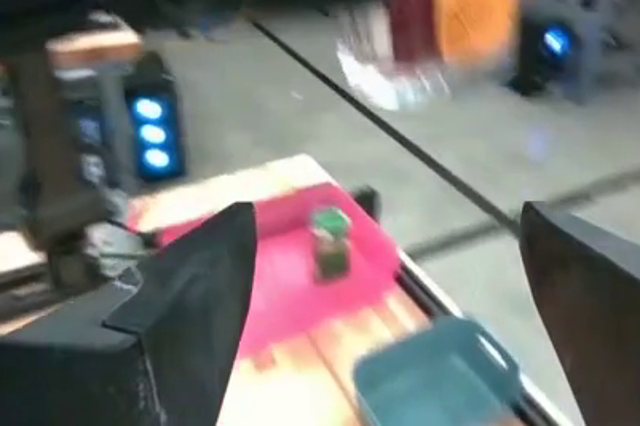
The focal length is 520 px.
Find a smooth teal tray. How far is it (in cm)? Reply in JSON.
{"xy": [438, 383], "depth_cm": 54.5}
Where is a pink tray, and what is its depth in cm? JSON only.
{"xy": [296, 303], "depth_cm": 59.9}
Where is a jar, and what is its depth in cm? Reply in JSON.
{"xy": [430, 39], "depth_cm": 11.1}
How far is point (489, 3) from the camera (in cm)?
11.5
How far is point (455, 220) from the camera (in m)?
2.220
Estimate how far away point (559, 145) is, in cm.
285.7
